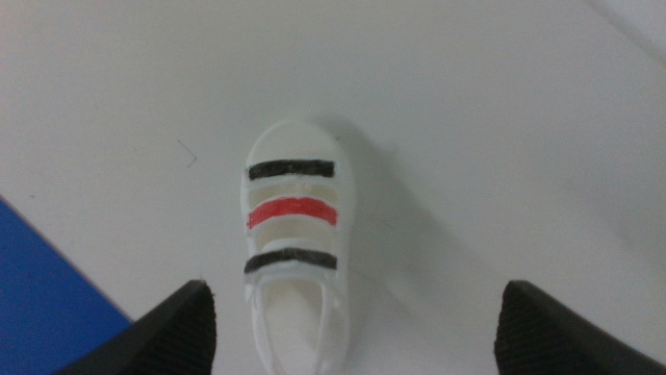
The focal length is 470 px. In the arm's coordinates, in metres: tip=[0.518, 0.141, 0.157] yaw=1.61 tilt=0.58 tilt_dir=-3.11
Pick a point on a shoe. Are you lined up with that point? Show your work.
Shoe: pixel (297, 186)
Where the gripper would land: (344, 308)
Offset right in the picture ~ -0.021 m
Offset up in the picture ~ 0.052 m
Picture right, in the arm's axes = (cos(yaw), sin(yaw)) = (cos(1.61), sin(1.61)) = (-0.039, 0.999)
Picture up, in the arm's axes = (-sin(yaw), cos(yaw)) = (-0.999, -0.039)
Move = offset right * picture right + offset up * picture up = -0.021 * (-0.039, 0.999) + 0.052 * (-0.999, -0.039) = (-0.051, -0.023) m
New position = tip + move = (0.518, 0.141) + (-0.051, -0.023) = (0.467, 0.118) m
Distance to move = sqrt((-0.051)**2 + (-0.023)**2) = 0.056 m
Lined up (within 0.02 m)? 0.056 >= 0.02, so no
